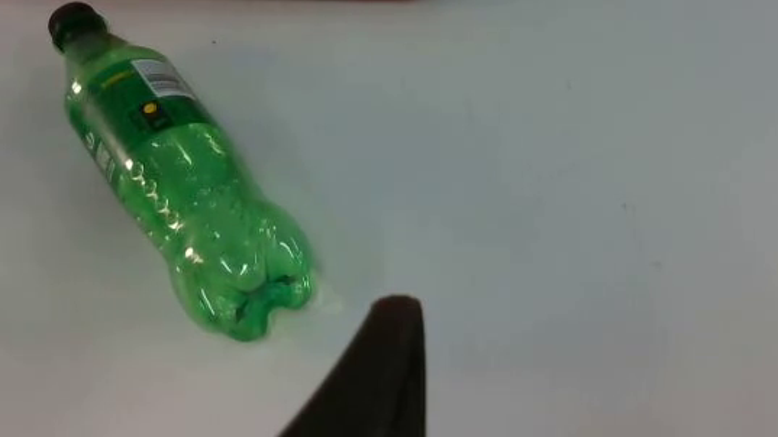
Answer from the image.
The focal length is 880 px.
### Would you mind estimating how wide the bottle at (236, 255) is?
roughly 5.8 centimeters

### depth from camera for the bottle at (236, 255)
40.2 centimeters or so.

